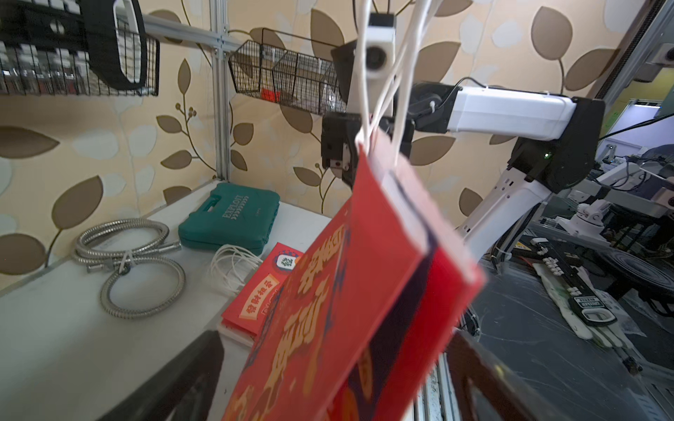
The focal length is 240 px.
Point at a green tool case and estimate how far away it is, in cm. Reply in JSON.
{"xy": [232, 220], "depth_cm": 58.7}
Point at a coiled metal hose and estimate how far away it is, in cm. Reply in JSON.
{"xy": [99, 259], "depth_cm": 45.4}
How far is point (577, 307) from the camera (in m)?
0.638
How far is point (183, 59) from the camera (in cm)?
62.9
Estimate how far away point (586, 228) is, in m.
1.055
